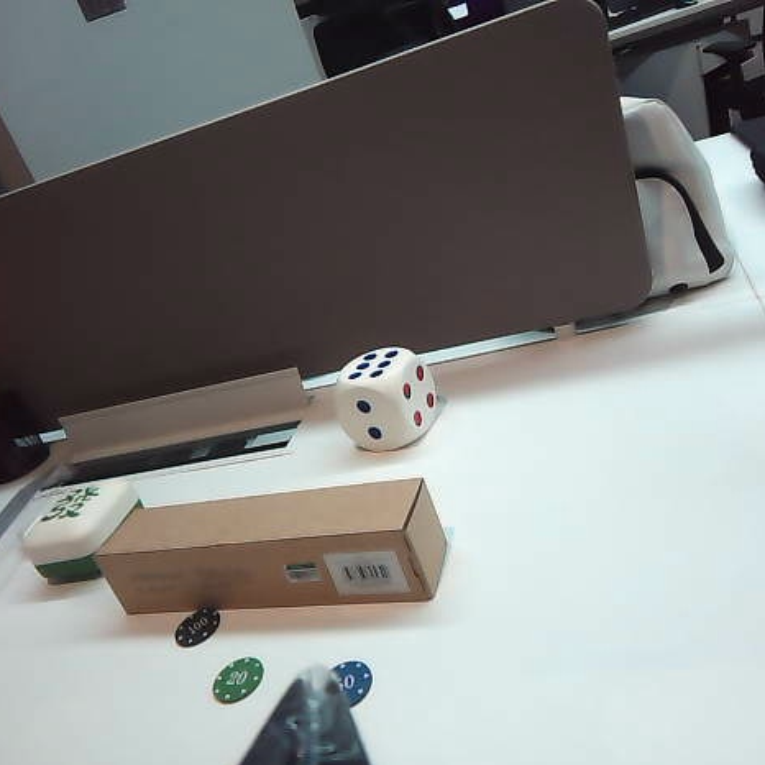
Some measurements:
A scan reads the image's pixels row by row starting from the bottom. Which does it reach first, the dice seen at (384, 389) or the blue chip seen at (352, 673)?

the blue chip

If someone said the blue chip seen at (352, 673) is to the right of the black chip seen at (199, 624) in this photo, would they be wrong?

no

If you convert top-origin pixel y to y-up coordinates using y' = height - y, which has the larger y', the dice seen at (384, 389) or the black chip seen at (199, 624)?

the dice

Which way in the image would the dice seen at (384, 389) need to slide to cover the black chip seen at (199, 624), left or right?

left

